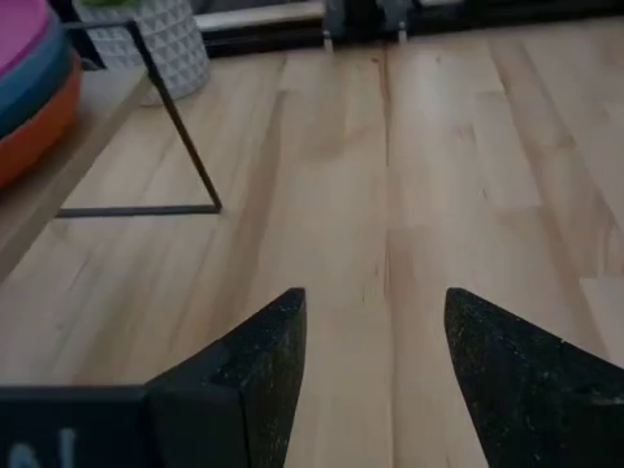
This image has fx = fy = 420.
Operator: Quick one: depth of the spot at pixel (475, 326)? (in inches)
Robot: About 3.3 inches.
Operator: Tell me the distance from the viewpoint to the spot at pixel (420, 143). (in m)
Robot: About 0.427 metres.
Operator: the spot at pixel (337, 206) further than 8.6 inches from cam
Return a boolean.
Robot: True
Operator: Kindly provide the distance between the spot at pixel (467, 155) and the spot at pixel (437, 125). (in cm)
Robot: About 5.9 centimetres.
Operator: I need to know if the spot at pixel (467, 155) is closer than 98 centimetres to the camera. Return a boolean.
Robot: True
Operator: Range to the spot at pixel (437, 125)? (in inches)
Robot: About 17.4 inches.
